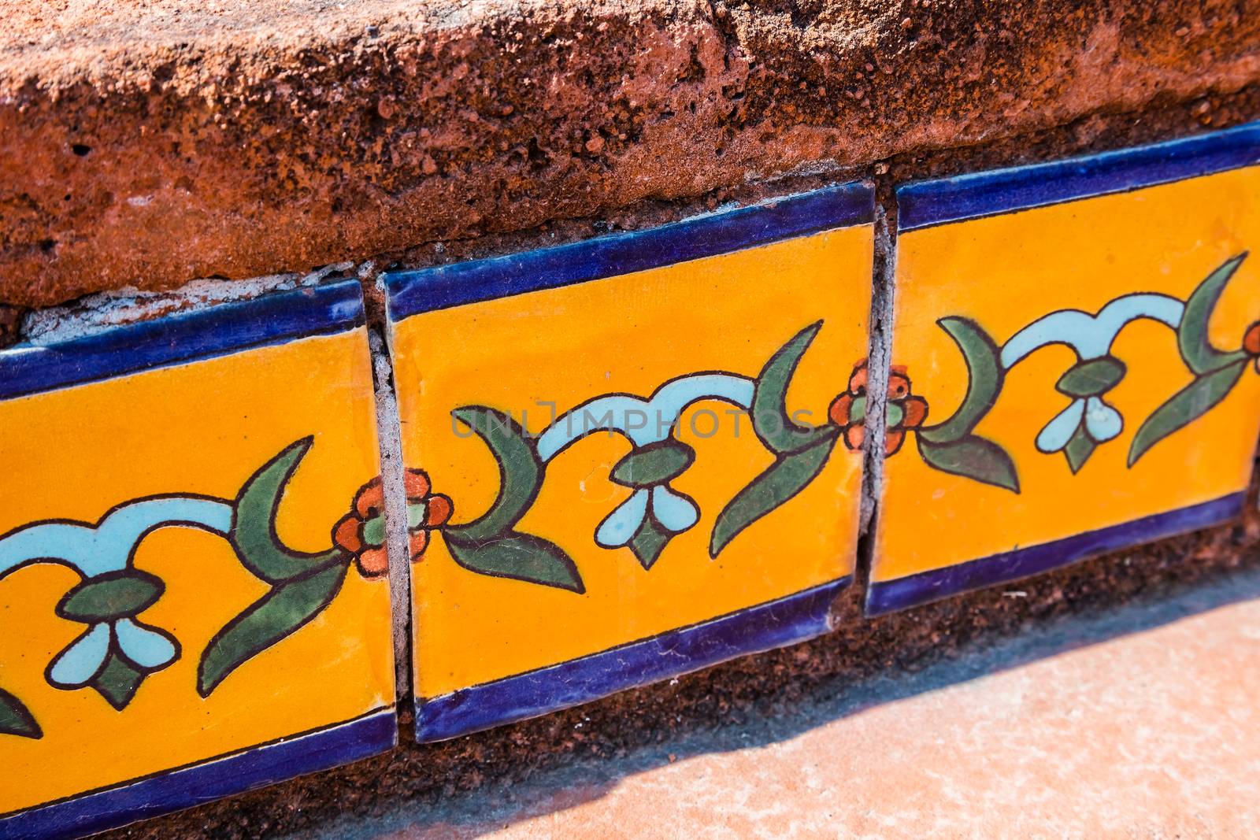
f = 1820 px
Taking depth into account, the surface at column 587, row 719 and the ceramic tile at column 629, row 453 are 7.2 cm apart.
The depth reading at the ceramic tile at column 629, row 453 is 39.7 cm.
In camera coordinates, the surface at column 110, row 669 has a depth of 37.3 cm.
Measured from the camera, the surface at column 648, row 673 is 42.5 cm away.
